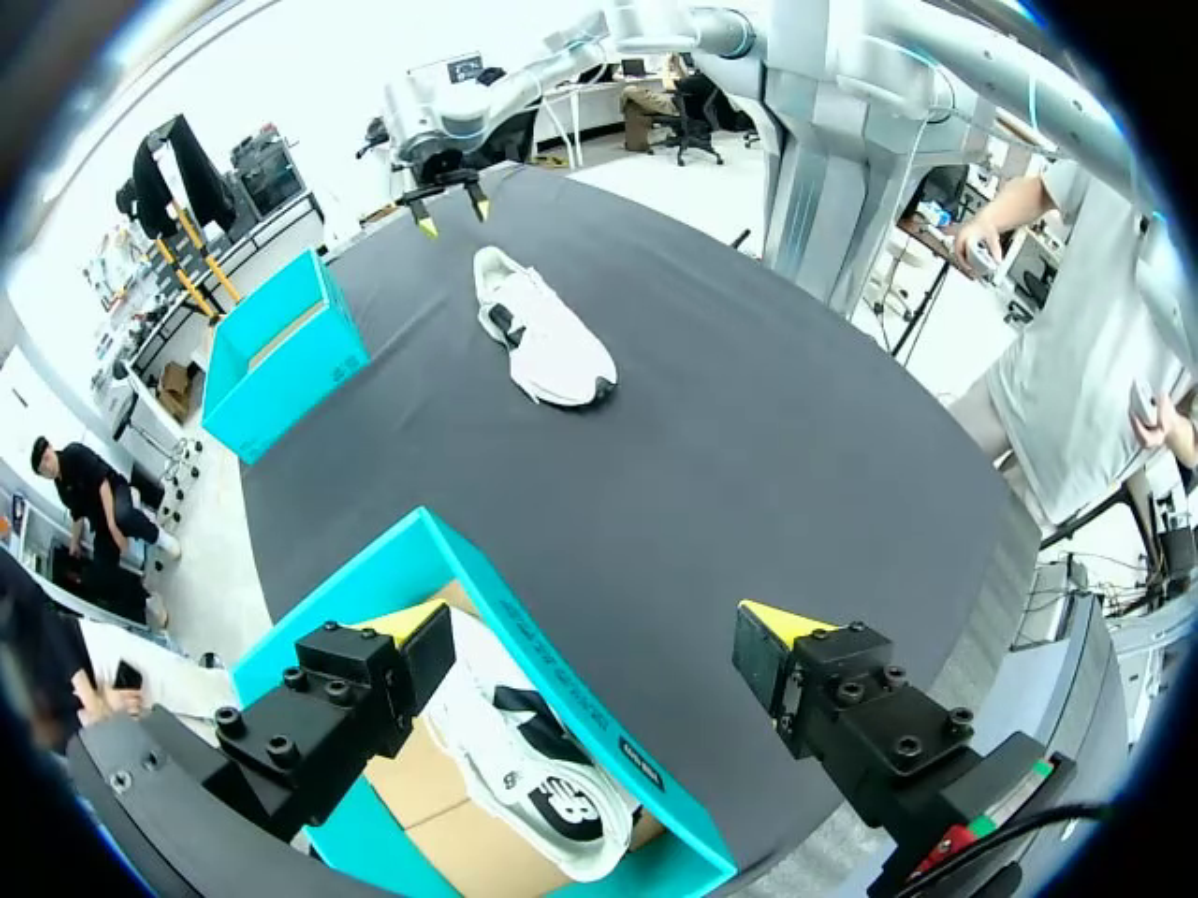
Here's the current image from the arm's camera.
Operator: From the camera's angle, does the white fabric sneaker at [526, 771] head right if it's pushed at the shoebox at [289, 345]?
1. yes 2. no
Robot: 2
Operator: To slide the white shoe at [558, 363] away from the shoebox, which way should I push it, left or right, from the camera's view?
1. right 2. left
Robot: 1
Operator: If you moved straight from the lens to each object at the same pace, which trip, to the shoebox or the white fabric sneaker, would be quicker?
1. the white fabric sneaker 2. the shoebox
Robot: 1
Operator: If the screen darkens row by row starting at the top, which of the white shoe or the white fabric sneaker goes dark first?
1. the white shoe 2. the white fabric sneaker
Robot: 1
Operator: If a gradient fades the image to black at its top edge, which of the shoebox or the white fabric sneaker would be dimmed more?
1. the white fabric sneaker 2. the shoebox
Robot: 2
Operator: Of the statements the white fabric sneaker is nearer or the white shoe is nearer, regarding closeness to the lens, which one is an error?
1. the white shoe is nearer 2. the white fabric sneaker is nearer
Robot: 1
